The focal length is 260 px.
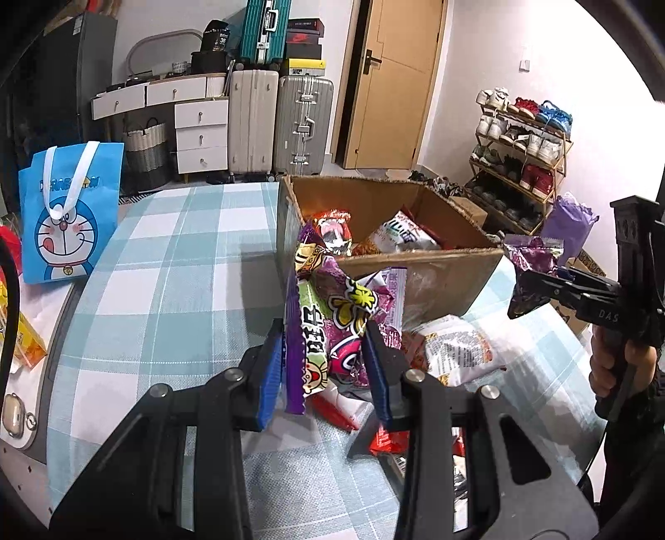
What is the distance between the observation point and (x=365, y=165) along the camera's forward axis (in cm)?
271.2

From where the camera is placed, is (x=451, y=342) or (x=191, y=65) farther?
(x=191, y=65)

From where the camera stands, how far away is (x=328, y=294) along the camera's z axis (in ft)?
0.391

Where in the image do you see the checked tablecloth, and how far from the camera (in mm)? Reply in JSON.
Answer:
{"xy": [166, 291], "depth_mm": 303}

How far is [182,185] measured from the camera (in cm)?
166.7

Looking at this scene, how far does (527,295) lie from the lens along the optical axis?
0.188 metres

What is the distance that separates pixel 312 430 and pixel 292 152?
6.138ft

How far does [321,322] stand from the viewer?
11.4 cm

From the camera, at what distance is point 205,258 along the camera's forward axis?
1.207 ft

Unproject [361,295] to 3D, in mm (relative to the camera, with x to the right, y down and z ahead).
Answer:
(17, 16, 119)

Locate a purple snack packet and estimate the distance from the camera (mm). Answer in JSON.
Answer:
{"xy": [333, 316], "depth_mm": 117}

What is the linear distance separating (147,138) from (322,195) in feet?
5.878

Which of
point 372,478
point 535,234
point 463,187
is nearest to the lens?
point 372,478

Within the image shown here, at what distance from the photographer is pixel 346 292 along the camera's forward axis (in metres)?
0.119

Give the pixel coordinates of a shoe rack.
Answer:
(524, 158)

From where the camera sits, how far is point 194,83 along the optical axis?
1238 millimetres

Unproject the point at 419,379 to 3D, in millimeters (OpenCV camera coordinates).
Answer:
(30, 37, 70)

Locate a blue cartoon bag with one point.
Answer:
(71, 212)

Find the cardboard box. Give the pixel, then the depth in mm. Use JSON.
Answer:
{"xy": [437, 274], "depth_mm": 243}

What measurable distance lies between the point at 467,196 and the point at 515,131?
0.800 m

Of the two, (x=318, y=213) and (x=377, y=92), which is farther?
(x=377, y=92)

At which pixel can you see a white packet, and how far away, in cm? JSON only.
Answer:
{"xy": [457, 349], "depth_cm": 20.4}

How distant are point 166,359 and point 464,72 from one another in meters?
3.414
